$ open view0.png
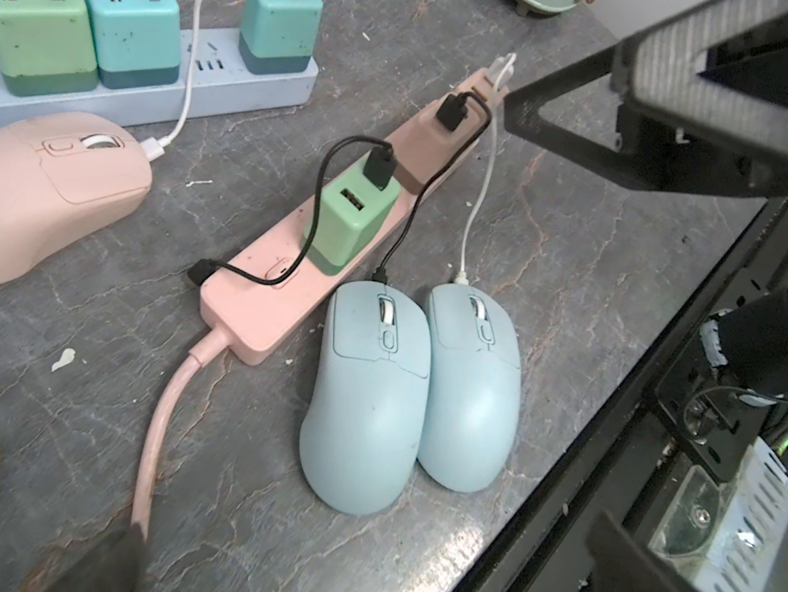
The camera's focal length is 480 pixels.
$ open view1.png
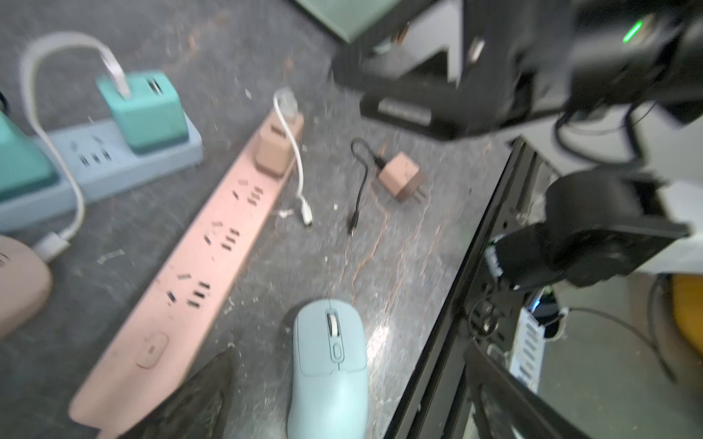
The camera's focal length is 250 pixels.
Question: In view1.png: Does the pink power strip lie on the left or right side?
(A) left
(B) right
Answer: A

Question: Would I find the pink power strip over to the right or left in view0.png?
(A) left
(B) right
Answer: A

